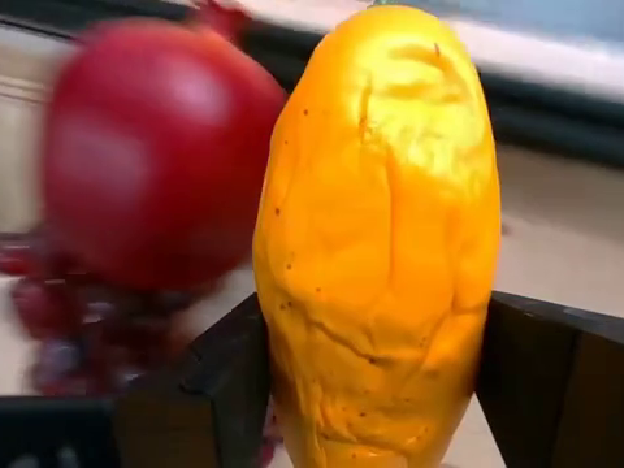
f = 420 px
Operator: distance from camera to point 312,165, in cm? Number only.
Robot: 7.3
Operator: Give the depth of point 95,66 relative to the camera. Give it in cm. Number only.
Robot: 10.6
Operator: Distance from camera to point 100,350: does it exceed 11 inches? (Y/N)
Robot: N
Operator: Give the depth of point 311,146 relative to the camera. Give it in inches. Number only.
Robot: 2.9
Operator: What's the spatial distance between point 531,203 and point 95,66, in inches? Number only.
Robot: 5.8
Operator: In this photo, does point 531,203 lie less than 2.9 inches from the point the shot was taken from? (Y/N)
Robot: N
